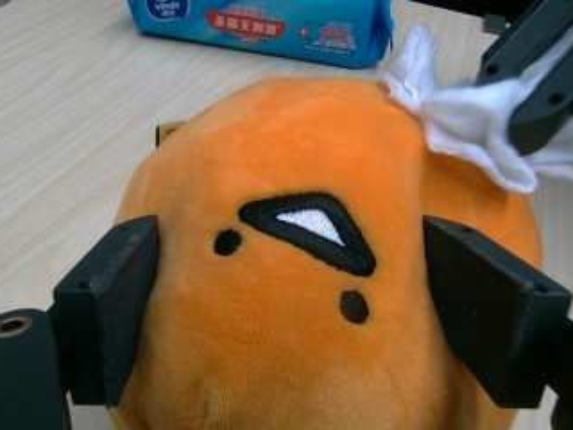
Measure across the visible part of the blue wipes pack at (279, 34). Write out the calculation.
Real size ≈ 19.7 cm
Opposite edges: (144, 34), (391, 34)
Apparent size = 391 - 144 = 247 px
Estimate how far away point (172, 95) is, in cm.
26.3
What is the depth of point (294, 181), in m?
0.083
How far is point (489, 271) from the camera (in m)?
0.069
